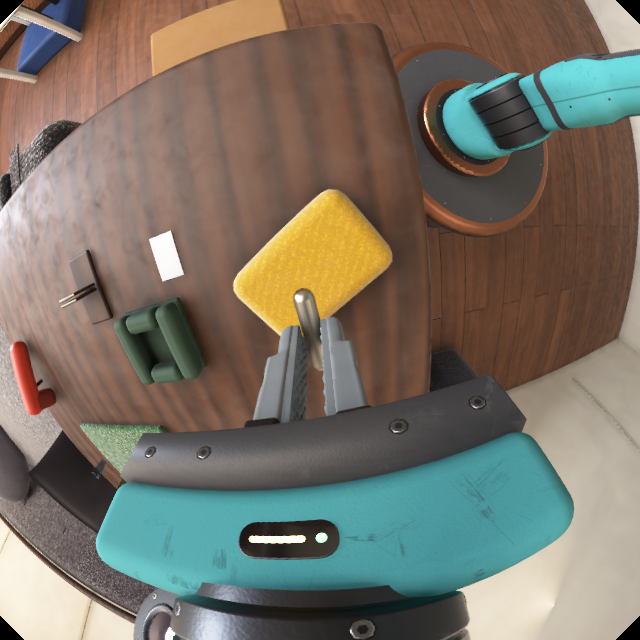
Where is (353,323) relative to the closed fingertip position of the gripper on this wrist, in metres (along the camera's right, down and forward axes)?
(0.043, -0.005, 0.154)

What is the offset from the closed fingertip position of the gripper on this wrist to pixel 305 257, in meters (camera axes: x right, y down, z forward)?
(-0.010, -0.067, 0.086)

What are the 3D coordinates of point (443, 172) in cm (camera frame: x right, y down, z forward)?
(30.0, -35.9, 52.0)

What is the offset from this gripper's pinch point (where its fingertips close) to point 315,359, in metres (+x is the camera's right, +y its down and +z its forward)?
(0.001, 0.014, 0.003)

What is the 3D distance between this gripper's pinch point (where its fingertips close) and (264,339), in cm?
17.2

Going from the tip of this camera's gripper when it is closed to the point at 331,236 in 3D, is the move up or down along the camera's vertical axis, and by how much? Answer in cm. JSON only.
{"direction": "up", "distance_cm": 8.5}

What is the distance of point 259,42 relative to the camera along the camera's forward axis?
162 millimetres

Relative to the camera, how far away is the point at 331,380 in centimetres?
9.7

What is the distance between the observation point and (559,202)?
907 millimetres

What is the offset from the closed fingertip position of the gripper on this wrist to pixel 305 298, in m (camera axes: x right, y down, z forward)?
(-0.004, -0.021, -0.013)

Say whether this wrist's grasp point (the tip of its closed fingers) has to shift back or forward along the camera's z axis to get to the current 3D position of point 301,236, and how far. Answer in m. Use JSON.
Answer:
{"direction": "forward", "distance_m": 0.077}

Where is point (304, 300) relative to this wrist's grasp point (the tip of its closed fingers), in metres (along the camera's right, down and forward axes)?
(-0.005, -0.020, -0.013)

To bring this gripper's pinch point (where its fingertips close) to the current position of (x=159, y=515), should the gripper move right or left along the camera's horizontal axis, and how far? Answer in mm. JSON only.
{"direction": "left", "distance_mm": 33}

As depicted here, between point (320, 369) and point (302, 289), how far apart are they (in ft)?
0.17

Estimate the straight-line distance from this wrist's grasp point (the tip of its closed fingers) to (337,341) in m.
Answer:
0.03

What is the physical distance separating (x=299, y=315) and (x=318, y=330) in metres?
0.01

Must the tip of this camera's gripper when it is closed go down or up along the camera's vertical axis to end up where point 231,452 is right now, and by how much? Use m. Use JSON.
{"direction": "down", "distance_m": 0.024}

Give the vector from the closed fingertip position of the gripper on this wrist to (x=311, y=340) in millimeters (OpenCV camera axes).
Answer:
(-1, 2, -3)

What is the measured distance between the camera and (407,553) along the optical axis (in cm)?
2.9
